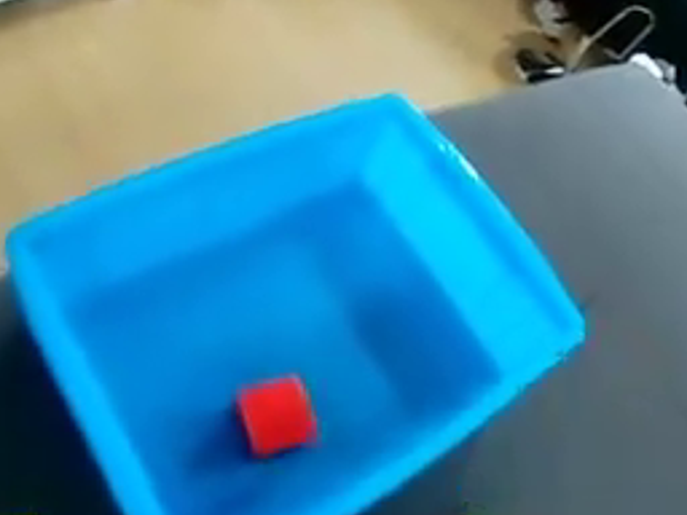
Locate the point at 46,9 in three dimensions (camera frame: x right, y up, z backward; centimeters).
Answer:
(-83.7, 77.3, -140.1)

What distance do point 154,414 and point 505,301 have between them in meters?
0.192

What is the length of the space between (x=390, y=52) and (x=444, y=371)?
60.19 inches

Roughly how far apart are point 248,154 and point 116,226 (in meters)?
0.071

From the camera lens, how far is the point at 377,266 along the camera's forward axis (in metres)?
0.331

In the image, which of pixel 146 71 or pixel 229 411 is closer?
pixel 229 411

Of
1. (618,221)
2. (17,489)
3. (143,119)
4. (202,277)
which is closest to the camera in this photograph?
(17,489)

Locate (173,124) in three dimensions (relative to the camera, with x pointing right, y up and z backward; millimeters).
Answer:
(-392, 322, -1273)

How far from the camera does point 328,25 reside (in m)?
1.657

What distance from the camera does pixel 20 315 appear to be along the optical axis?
0.261 metres

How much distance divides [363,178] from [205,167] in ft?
0.419

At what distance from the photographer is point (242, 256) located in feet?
1.009

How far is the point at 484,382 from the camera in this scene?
1.021ft

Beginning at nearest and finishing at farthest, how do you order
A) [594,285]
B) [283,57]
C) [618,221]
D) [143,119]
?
[594,285] < [618,221] < [143,119] < [283,57]

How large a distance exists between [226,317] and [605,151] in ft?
1.271

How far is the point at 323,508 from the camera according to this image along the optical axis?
0.615 feet

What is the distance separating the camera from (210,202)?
27.4 cm

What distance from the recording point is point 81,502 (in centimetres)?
22.3

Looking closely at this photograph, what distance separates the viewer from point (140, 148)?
120.9 centimetres

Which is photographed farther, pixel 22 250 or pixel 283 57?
pixel 283 57

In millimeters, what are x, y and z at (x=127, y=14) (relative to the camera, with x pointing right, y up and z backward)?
(-594, 729, -1459)

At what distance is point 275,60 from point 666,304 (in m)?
1.306

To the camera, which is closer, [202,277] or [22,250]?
[22,250]
